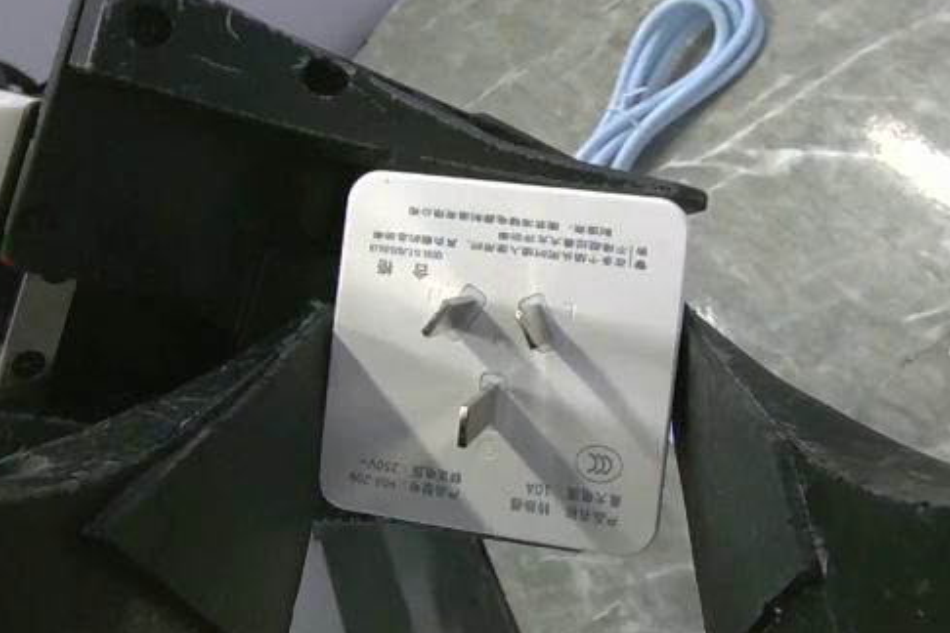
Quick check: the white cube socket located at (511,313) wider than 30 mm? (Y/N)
Y
